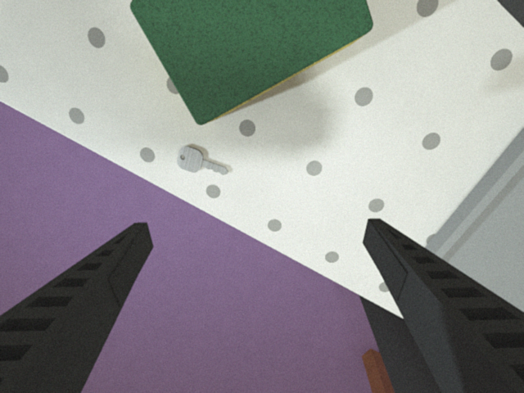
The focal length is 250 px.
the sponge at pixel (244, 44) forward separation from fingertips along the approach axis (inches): 2.7
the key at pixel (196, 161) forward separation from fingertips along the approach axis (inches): 3.9
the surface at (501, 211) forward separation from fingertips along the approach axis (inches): 2.9
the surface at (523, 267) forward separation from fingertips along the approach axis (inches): 2.5
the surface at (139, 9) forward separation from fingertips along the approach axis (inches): 2.9
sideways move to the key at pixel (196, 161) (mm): left by 47
